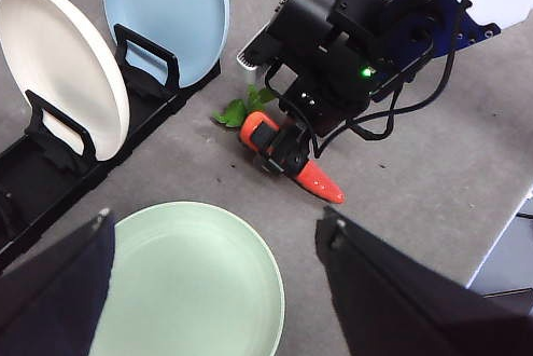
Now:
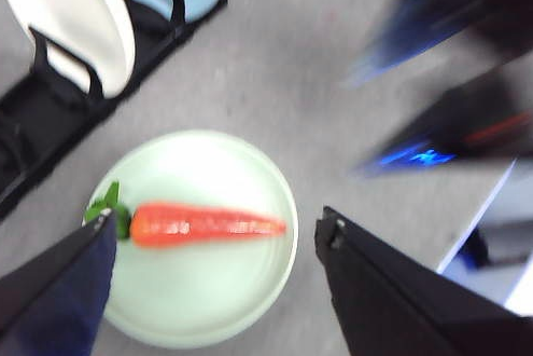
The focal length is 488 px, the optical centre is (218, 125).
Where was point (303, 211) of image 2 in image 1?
[288, 282]
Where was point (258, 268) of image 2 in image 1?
[246, 342]
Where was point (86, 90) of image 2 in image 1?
[79, 154]
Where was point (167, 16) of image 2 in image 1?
[162, 82]
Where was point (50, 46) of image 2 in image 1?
[45, 111]
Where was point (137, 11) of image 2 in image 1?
[133, 77]
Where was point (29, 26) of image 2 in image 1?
[26, 91]
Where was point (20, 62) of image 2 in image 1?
[16, 124]
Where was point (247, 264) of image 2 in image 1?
[234, 339]
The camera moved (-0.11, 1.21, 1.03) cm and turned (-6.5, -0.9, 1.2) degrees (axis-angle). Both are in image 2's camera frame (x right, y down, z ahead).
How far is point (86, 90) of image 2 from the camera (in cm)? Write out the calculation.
In image 1: (79, 154)
Lens distortion: small
Without the rotation = (79, 154) rotated by (6.5, 0.9, -1.2) degrees = (87, 101)
Parallax in y = 101 − 90 = 11 px
Pixels from centre = 101 − 125 = -24 px
Depth = (focal length × move down − pixels from centre × move ahead) / parallax = (488 × 1.21 − (-24) × 1.03) / 11 = (590.48 − (-24.72)) / 11 = 615.2 / 11 = 55.9 cm
